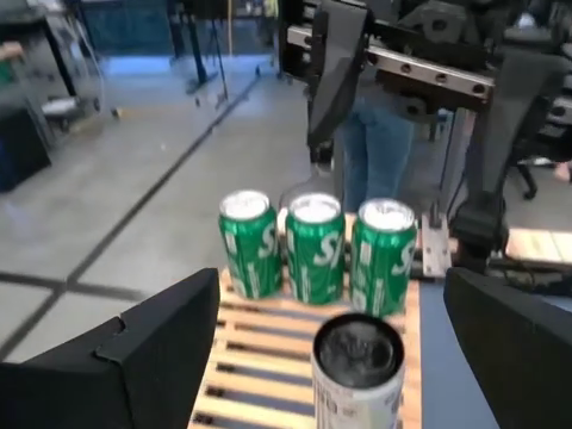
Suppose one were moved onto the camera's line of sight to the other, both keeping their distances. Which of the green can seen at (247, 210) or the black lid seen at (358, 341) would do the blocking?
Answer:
the black lid
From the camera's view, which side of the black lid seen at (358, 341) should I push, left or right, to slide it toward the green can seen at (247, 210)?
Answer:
right
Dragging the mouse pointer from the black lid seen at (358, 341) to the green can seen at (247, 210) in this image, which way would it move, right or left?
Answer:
left
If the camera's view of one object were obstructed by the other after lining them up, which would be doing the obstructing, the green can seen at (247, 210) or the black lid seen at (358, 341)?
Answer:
the black lid
